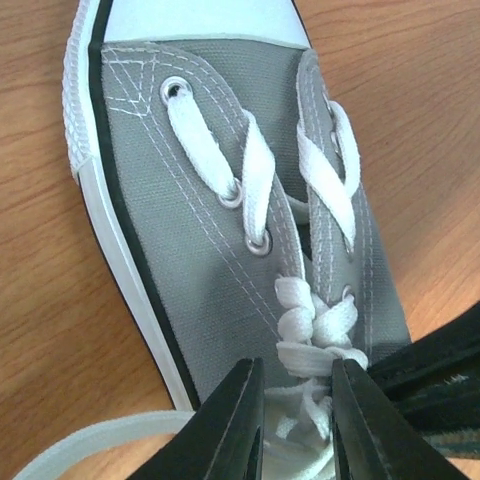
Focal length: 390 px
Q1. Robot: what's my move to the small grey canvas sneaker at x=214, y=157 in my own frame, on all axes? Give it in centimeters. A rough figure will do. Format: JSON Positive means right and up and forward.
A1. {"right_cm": -2, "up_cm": 5, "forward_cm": 4}

